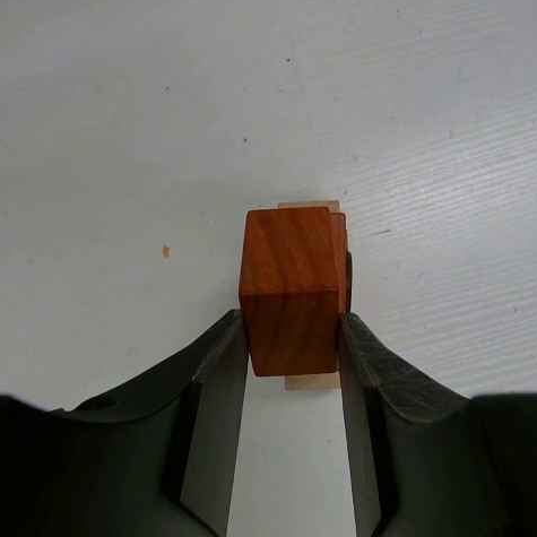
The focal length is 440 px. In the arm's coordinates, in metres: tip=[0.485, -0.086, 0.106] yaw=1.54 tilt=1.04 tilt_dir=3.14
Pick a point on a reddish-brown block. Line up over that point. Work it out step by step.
Reddish-brown block: pixel (289, 288)
Going straight down, the gripper lands at: (292, 320)
Gap right in the picture ~ 0.001 m
Gap up in the picture ~ 0.008 m
Picture right, in the arm's axes = (cos(yaw), sin(yaw)) = (cos(1.54), sin(1.54)) = (0.031, 1.000)
Picture up, in the arm's axes = (-sin(yaw), cos(yaw)) = (-1.000, 0.031)
Move = gap right * picture right + gap up * picture up = 0.001 * (0.031, 1.000) + 0.008 * (-1.000, 0.031) = (-0.008, 0.001) m
Target = tip + move = (0.485, -0.086) + (-0.008, 0.001) = (0.477, -0.085) m
Distance to move = sqrt((-0.008)**2 + 0.001**2) = 0.008 m
Lined up to begin with (within 0.02 m)? 0.008 < 0.02, so yes
